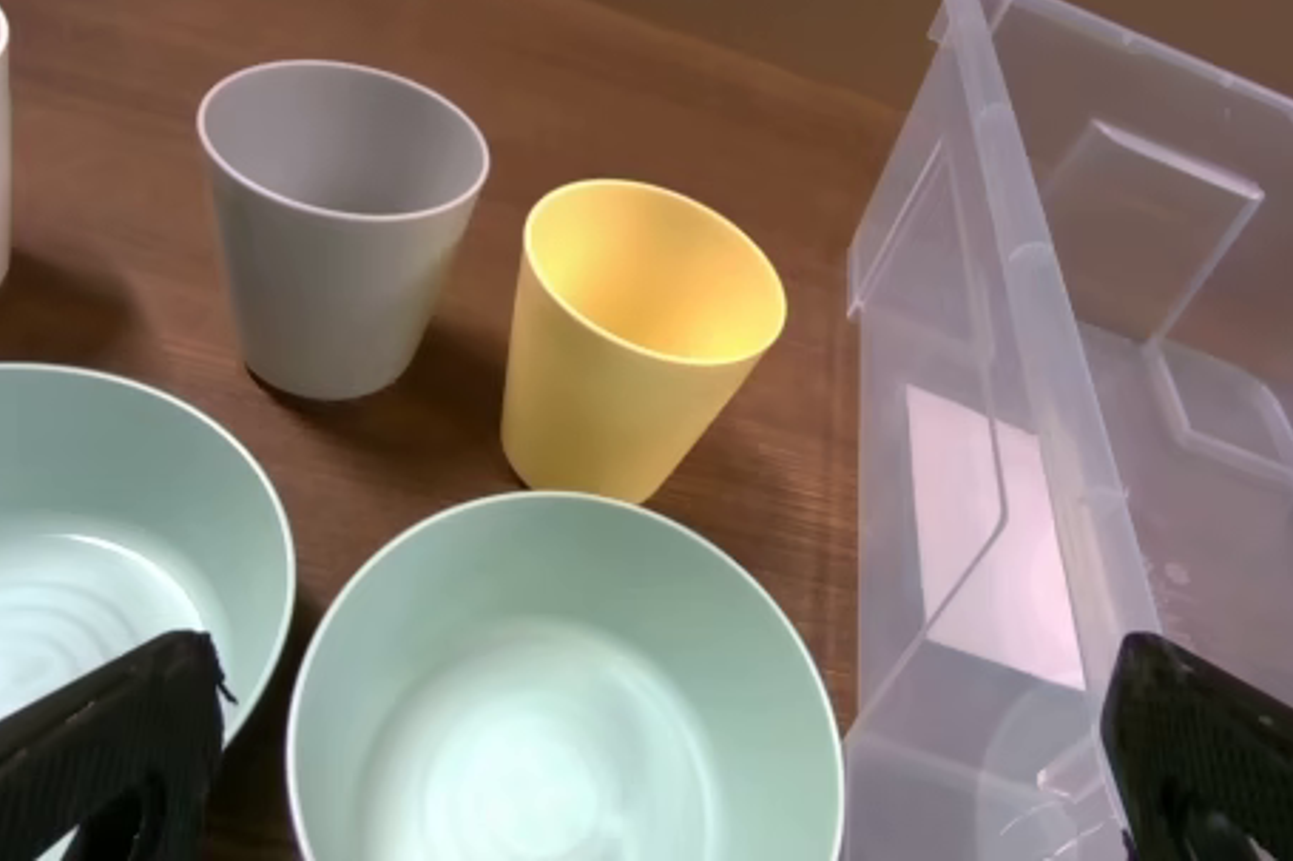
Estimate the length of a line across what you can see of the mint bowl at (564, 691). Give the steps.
Physical size ~ 11.7 cm
Edges: (299, 676), (817, 676)
Size in pixels = 817 - 299 = 518 px
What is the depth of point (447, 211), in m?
0.24
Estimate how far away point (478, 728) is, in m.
0.23
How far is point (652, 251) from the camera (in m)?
0.29
